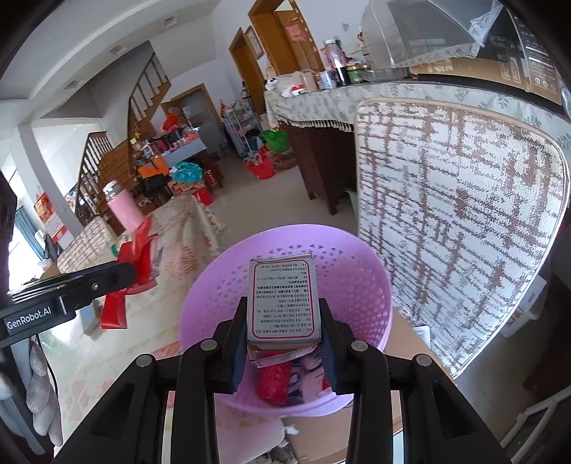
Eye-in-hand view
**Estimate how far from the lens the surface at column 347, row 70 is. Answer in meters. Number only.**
0.70

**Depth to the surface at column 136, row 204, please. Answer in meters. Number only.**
0.52

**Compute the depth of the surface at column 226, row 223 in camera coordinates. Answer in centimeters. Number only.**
213

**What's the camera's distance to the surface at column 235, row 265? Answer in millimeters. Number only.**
276

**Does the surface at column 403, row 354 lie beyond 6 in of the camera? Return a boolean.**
True

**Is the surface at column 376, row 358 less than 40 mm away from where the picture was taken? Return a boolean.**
False

